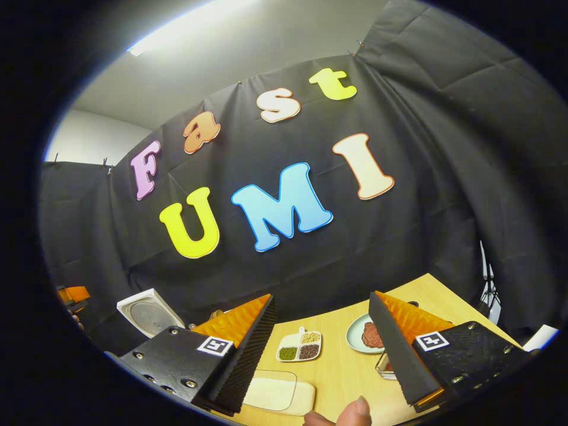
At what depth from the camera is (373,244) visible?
683mm

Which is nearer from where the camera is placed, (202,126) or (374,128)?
(374,128)

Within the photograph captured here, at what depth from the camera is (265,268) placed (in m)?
0.756

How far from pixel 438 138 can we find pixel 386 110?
0.937ft

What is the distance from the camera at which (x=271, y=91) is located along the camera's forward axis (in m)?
0.773

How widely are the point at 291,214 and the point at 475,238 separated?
79.5 centimetres

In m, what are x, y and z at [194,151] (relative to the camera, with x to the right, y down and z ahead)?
(-0.444, -0.330, 0.800)

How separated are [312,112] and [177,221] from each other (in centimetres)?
81.8

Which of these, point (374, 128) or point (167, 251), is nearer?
point (374, 128)

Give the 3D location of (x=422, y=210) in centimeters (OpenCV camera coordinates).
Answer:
(56.4, -1.3, 63.1)

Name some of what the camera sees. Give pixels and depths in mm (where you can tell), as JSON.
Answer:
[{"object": "lid", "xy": [149, 313]}, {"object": "plate", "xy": [355, 336], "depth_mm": 421}]

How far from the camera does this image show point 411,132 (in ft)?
1.957

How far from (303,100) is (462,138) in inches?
27.84

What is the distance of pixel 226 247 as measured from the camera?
0.775 metres

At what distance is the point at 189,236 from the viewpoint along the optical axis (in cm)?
78.9

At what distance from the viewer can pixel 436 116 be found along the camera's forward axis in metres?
0.466

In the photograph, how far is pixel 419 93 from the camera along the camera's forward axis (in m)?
0.485
